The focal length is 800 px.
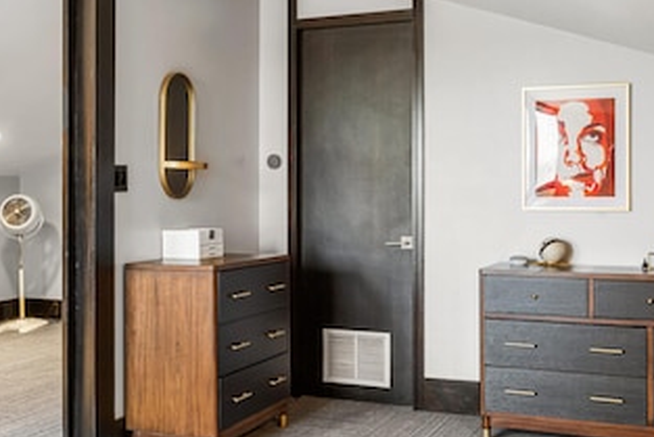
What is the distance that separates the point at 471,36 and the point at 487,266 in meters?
1.30

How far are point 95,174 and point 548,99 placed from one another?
2401mm

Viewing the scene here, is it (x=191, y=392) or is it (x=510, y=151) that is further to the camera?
(x=510, y=151)

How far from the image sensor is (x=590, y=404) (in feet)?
12.5

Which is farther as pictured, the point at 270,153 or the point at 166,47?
the point at 270,153

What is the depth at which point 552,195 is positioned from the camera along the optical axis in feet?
14.2

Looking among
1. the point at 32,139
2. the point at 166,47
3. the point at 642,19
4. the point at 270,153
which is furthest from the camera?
the point at 32,139

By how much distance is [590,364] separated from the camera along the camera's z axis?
3811 millimetres

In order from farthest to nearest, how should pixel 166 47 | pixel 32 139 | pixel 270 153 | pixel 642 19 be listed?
pixel 32 139, pixel 270 153, pixel 166 47, pixel 642 19

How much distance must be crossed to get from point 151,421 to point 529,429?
1.84 meters

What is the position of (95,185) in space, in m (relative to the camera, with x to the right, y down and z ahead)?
(-1.04, -0.15, 3.63)

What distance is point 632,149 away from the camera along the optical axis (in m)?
4.17

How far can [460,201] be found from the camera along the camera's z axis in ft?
14.9

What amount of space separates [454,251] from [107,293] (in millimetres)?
1935

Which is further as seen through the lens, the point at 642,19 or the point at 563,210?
the point at 563,210

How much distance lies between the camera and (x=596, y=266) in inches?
163

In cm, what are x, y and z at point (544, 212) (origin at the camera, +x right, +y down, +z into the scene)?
(119, -4, 434)

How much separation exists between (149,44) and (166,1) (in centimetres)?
28

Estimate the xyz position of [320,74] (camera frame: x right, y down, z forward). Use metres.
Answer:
(-0.04, -0.89, 4.90)

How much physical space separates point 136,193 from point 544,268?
6.79ft

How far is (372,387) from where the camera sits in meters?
4.79

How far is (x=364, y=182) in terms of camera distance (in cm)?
481

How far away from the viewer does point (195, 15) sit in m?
4.34
